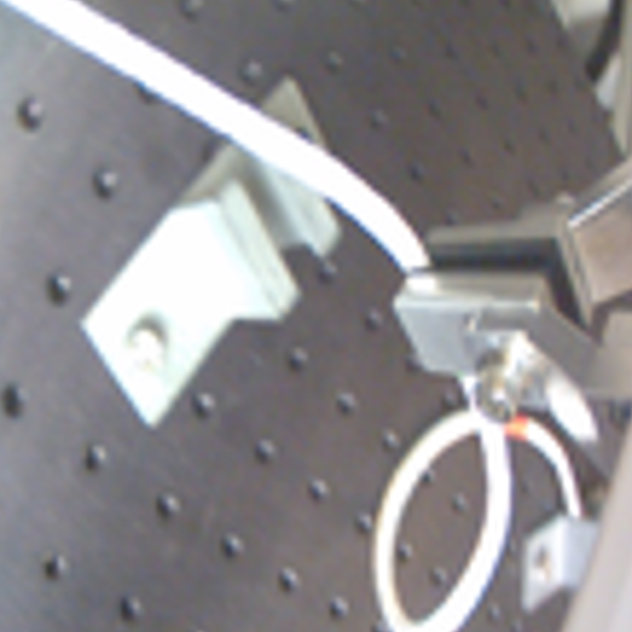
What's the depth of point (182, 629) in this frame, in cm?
17.0 cm
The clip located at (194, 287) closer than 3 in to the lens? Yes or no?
no
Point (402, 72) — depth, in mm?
230 mm
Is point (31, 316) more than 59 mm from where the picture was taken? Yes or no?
yes
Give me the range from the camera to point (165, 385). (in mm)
166 mm
